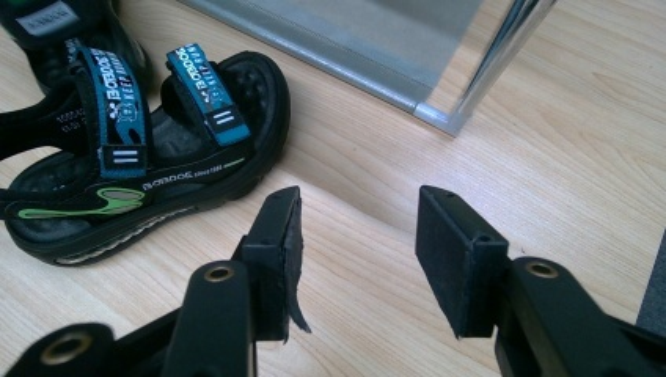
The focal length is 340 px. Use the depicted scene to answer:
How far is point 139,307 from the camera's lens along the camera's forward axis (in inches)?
8.36

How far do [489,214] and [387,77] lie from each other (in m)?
0.125

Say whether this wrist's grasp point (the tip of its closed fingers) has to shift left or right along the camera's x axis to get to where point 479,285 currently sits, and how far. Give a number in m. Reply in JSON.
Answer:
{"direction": "right", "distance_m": 0.023}

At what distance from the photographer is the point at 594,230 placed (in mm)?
227

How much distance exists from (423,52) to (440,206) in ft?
0.713

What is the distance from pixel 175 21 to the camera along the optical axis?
0.922ft

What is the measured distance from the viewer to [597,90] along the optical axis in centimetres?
26.1

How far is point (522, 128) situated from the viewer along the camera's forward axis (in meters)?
0.251

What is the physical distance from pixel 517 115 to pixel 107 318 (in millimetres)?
313

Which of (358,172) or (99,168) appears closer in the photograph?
(99,168)

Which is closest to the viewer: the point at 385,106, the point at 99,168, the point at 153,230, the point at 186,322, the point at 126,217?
the point at 186,322

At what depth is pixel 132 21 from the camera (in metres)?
0.281

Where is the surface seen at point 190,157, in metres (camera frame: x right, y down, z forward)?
(-0.078, -0.017, 0.188)

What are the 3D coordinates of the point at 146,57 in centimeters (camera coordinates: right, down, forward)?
(-14.8, -10.4, 27.0)

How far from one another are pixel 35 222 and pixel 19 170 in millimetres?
75

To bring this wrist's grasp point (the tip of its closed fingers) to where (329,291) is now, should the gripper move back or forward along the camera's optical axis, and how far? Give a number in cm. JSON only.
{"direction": "forward", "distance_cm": 10.3}

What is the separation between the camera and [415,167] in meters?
0.242

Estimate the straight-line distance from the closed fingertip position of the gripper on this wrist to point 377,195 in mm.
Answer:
125

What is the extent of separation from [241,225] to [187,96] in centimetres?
8.7

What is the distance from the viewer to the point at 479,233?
2.96 inches

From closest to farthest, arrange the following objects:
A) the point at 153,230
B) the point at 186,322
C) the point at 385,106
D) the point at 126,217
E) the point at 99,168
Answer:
the point at 186,322, the point at 99,168, the point at 126,217, the point at 153,230, the point at 385,106

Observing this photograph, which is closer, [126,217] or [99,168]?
[99,168]

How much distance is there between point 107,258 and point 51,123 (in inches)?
3.50

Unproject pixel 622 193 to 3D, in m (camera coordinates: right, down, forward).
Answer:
(0.202, 0.004, 0.235)

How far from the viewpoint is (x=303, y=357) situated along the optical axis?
0.204m

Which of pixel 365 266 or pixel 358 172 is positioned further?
pixel 358 172

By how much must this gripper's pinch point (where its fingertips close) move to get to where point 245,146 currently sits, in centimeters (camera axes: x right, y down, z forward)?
(-6.0, -3.1, 9.1)
